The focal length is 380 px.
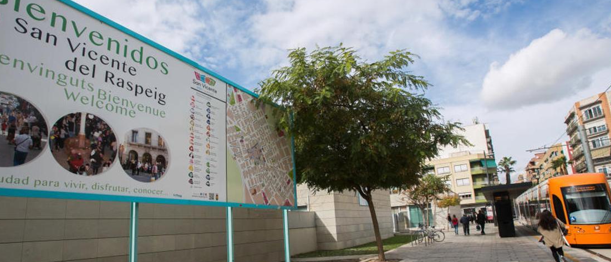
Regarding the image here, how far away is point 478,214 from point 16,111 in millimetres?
28347

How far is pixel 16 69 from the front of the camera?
4.52 m

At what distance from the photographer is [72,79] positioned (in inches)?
201

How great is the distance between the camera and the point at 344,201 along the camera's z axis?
71.5ft

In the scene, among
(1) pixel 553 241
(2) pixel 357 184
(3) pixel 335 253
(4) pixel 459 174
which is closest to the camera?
(1) pixel 553 241

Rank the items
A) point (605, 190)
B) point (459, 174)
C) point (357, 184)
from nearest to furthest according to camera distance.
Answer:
point (357, 184), point (605, 190), point (459, 174)

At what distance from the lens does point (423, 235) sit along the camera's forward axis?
2127 cm

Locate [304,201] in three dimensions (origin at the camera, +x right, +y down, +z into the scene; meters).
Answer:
(-0.07, 3.87, 21.12)

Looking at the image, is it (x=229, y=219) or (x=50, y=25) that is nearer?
(x=50, y=25)

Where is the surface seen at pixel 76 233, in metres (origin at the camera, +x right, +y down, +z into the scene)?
(-5.31, 2.39, 8.90)

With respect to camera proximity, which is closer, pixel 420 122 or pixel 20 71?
pixel 20 71

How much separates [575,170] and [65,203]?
86712 millimetres

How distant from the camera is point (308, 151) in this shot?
11.7 metres

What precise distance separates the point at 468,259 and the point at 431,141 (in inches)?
171

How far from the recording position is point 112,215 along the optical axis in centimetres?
983

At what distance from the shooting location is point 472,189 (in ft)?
238

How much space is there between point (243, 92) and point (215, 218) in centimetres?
623

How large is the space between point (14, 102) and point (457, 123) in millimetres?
10986

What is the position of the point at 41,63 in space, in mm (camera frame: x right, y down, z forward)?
(-3292, -840, 4773)

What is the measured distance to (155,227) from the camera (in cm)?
1092

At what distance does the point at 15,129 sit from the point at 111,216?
6.03m

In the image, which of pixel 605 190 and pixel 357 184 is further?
pixel 605 190

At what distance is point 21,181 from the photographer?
172 inches
